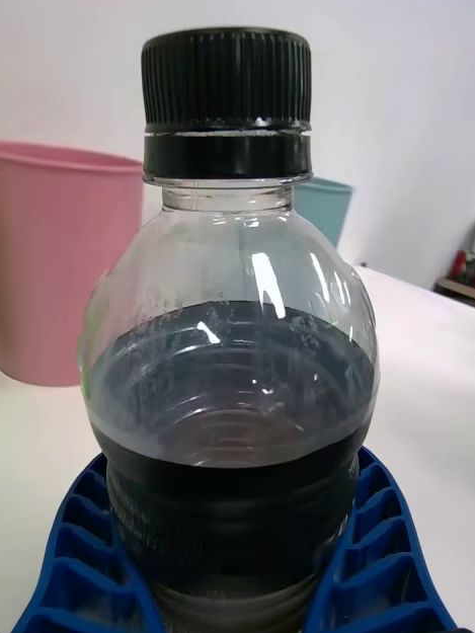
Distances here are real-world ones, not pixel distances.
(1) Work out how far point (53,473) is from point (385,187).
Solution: It comes to 93.7 cm.
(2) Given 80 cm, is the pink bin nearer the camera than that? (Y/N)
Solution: Y
